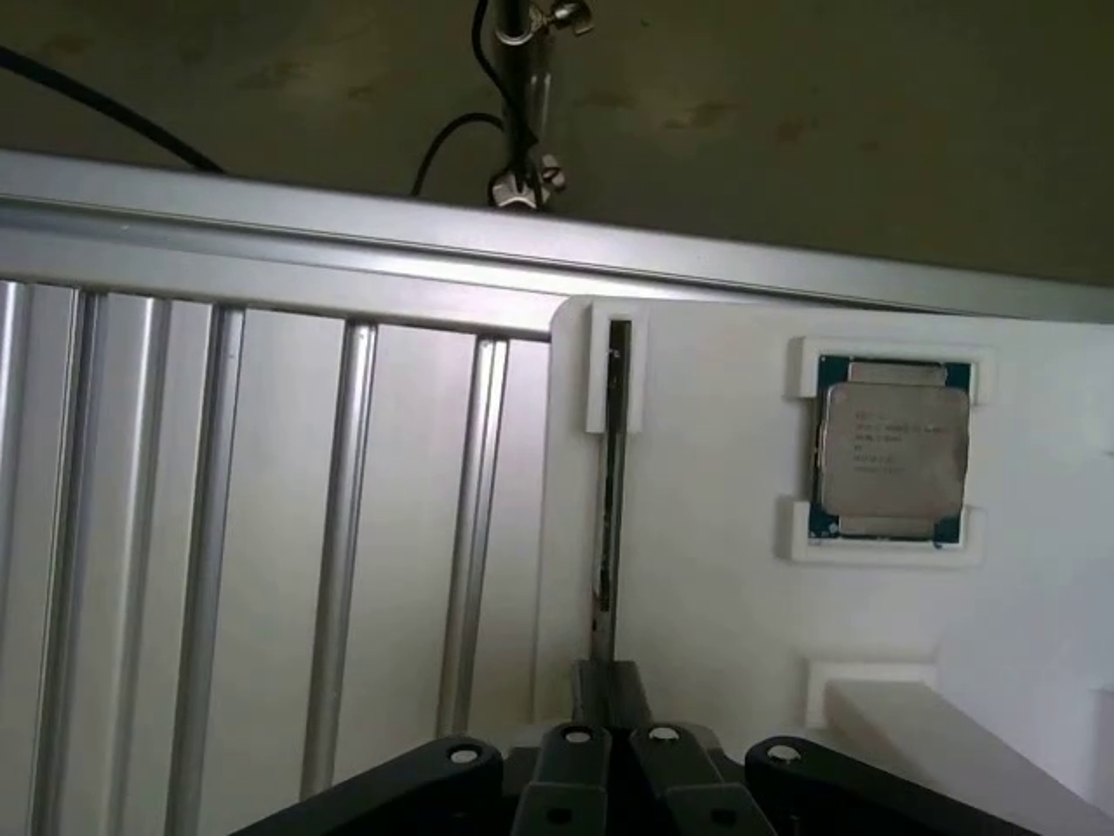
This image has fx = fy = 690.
The photo shows the small white bracket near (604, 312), relative to the silver processor chip, on the left.
the on-screen vertical direction for getting the small white bracket to the silver processor chip is down
